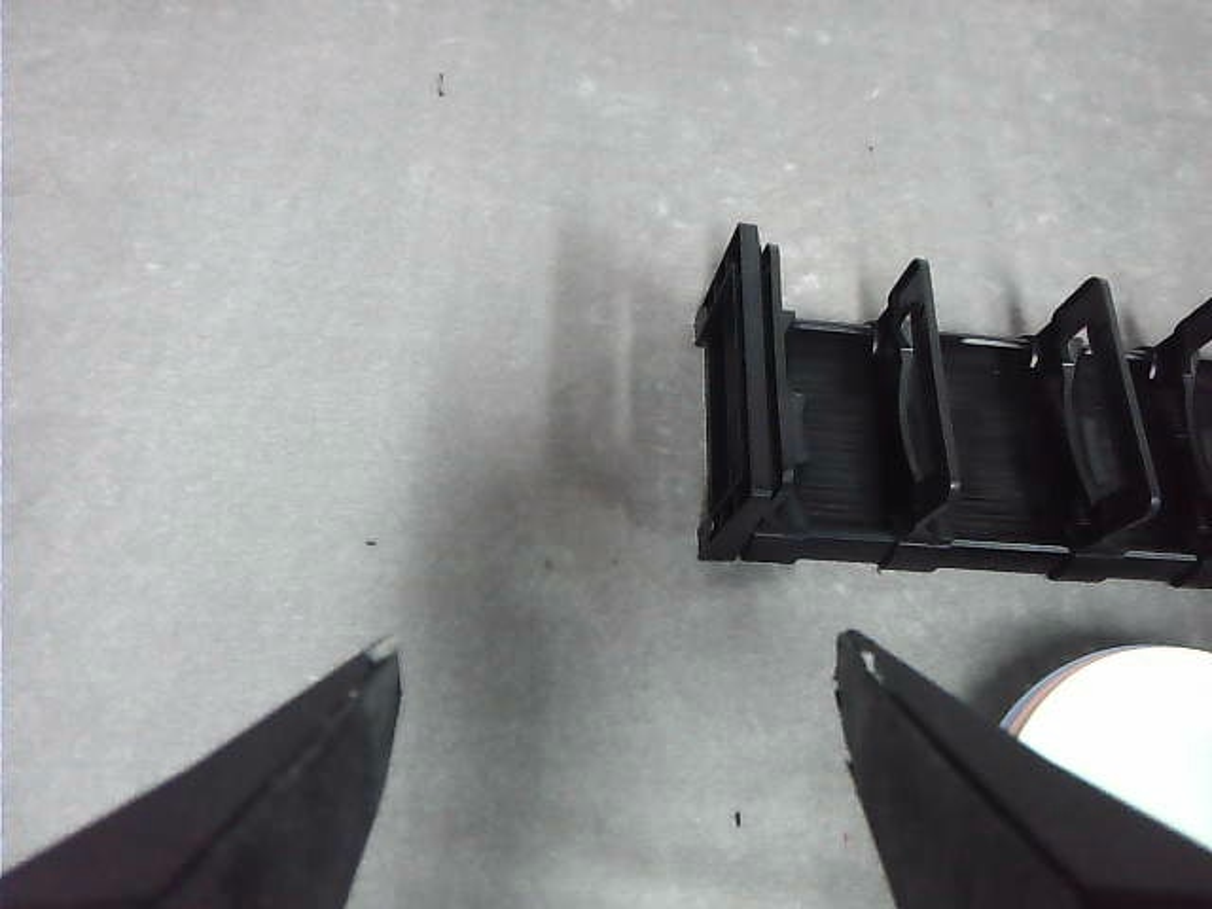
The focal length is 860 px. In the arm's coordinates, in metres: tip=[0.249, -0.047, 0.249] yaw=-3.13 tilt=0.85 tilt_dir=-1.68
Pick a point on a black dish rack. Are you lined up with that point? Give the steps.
Black dish rack: pixel (894, 444)
Where the gripper would land if lowered straight down: (541, 817)
Offset right in the image ≈ 0.152 m
Offset up in the image ≈ 0.156 m
Image right, in the arm's axes = (cos(yaw), sin(yaw)) = (cos(-3.13), sin(-3.13)) = (-1.000, -0.012)
Image up, in the arm's axes = (-sin(yaw), cos(yaw)) = (0.012, -1.000)
Move = offset right × image right + offset up × image up = 0.152 × (-1.000, -0.012) + 0.156 × (0.012, -1.000) = (-0.150, -0.158) m
New position = tip + move = (0.249, -0.047) + (-0.150, -0.158) = (0.099, -0.205) m
Length of the move = √((-0.150)² + (-0.158)²) = 0.218 m
Lined up (within 0.02 m)? 0.218 ≥ 0.02, so no
